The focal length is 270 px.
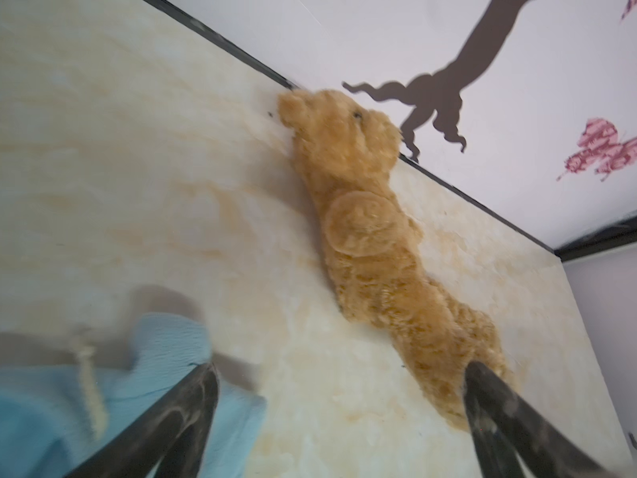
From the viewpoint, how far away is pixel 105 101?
0.772ft

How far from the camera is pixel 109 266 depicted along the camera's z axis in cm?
19.8

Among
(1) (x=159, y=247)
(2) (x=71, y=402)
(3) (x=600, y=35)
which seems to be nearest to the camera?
(2) (x=71, y=402)

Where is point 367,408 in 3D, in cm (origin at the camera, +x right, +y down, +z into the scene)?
(4.7, 14.8, 25.3)

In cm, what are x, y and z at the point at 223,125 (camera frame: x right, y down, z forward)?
(-9.8, -11.2, 28.5)

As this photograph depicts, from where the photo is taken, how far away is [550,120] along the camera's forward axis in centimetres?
40.7

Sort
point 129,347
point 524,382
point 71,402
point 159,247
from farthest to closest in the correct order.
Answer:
point 524,382, point 159,247, point 129,347, point 71,402

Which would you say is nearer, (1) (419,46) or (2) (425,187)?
(1) (419,46)

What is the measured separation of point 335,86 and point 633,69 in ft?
1.374

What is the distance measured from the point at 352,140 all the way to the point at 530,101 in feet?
1.148

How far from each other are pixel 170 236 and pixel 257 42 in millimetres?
271

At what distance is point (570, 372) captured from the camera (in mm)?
465

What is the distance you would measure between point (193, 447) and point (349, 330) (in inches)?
8.09

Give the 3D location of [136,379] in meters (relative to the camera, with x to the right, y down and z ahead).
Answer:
(-0.104, 0.075, 0.164)

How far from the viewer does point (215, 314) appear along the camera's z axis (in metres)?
0.220

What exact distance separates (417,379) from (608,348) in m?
0.709

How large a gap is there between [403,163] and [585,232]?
0.608 metres

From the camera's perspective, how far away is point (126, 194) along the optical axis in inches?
8.57

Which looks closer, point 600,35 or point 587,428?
point 600,35

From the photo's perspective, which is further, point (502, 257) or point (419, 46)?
point (502, 257)

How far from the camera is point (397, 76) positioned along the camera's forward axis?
1.214 ft

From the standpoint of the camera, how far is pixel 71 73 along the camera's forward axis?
0.229m

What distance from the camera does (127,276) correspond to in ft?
0.658
